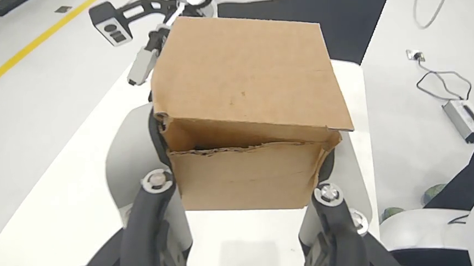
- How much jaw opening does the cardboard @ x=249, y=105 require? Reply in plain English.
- The estimated width of the cardboard @ x=249, y=105 is 2.9 inches.
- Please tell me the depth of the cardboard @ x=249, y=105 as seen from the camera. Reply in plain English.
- Relative to the camera, the cardboard @ x=249, y=105 sits at a depth of 3.9 inches.
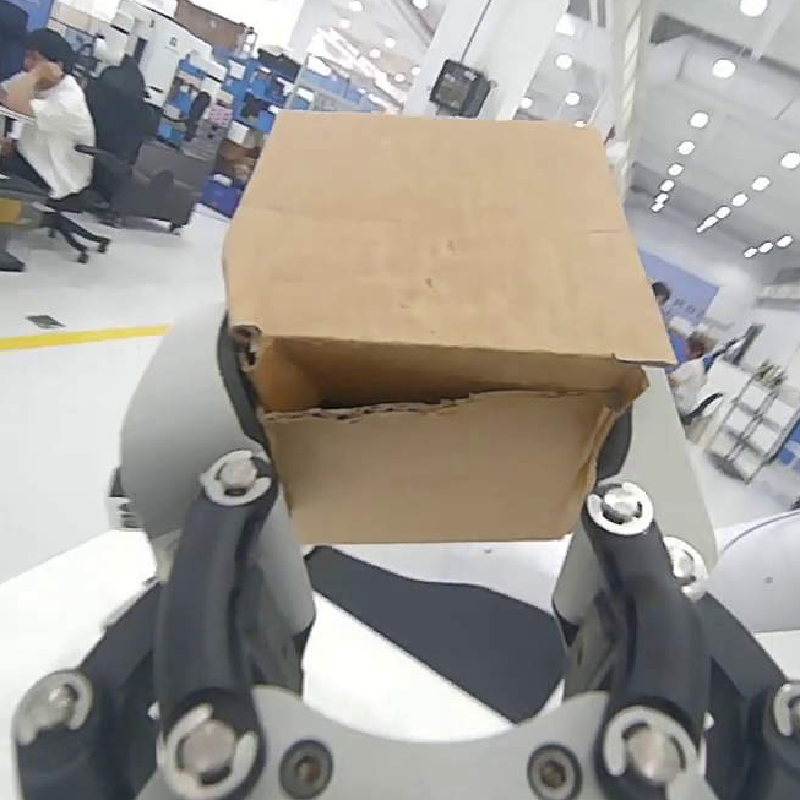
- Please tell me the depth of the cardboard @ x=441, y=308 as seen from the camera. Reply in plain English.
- Relative to the camera, the cardboard @ x=441, y=308 sits at a depth of 4.1 inches.
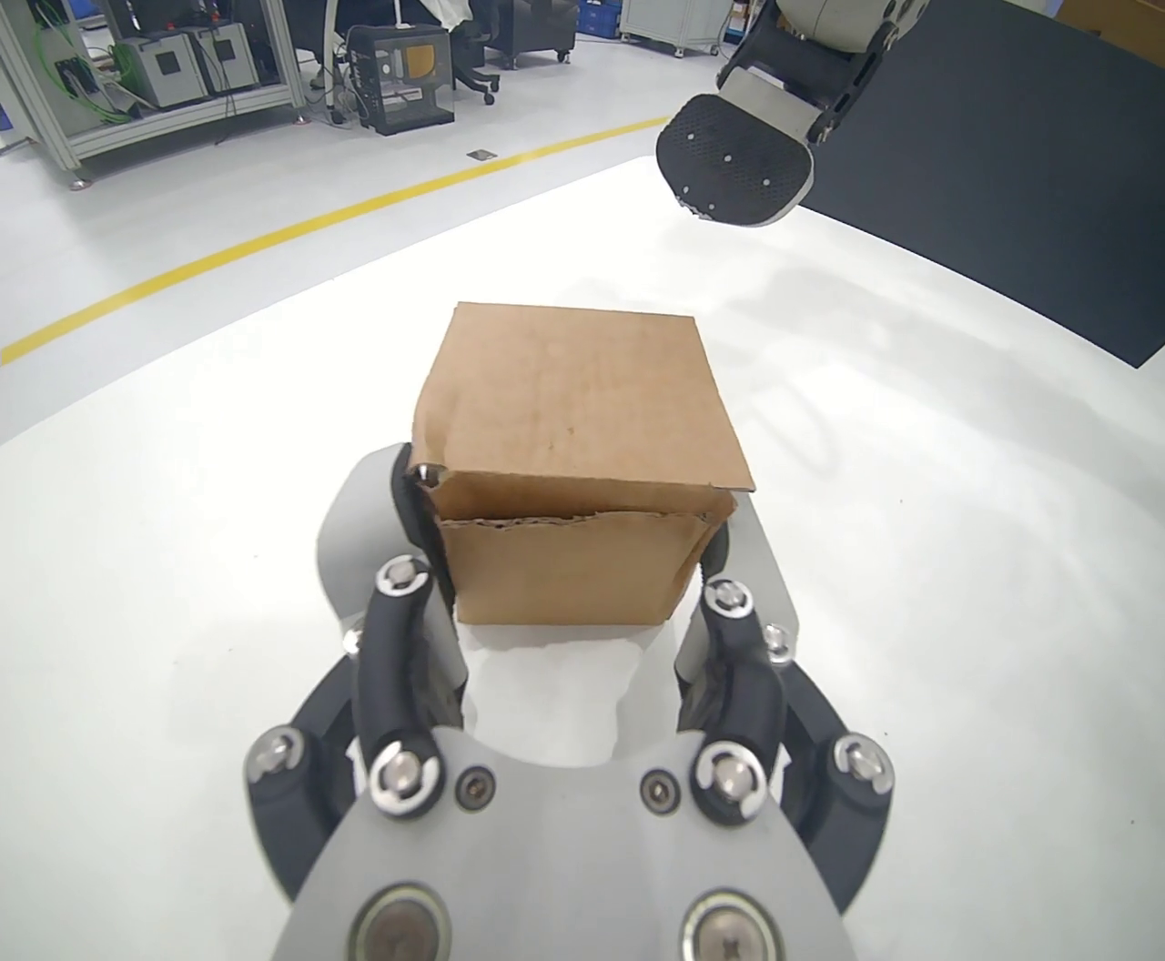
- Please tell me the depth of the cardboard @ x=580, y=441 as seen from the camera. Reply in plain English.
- Relative to the camera, the cardboard @ x=580, y=441 sits at a depth of 4.1 inches.
